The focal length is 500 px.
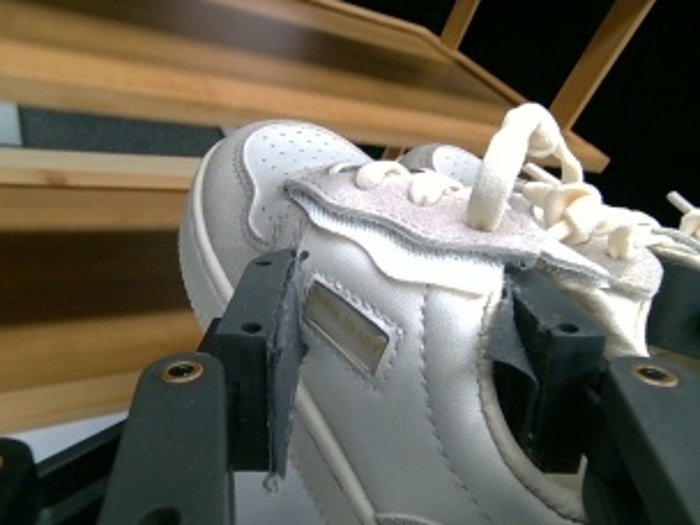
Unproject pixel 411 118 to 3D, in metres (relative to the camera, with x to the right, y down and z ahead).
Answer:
(0.030, -0.071, 0.248)

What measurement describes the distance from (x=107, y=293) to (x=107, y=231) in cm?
6.5

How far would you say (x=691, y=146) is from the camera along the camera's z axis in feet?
3.20

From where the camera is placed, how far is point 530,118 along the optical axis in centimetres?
8.6

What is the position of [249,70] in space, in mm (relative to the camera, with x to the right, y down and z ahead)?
(-45, -85, 221)

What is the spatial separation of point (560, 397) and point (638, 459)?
1.6 cm

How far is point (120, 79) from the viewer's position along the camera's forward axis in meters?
0.16

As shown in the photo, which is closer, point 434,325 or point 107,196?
point 434,325

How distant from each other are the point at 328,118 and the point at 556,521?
171 mm

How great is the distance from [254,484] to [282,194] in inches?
8.34

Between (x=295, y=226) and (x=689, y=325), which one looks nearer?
(x=295, y=226)

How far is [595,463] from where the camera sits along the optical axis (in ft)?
0.23

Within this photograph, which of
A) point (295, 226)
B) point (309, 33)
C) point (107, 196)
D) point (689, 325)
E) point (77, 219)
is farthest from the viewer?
point (107, 196)

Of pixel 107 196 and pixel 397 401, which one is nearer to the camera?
pixel 397 401

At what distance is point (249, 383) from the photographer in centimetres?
7.3

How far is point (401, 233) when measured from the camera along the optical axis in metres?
0.09

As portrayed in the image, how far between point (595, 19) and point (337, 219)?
1268 millimetres

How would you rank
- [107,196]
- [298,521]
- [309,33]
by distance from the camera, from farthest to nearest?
[107,196], [309,33], [298,521]

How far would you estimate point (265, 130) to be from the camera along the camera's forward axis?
0.15m

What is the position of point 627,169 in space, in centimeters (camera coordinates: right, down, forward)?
(59.2, -19.9, 107.3)

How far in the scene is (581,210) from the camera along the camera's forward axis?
112 millimetres

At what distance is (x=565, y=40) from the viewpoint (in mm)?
1166

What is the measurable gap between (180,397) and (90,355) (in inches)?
10.40
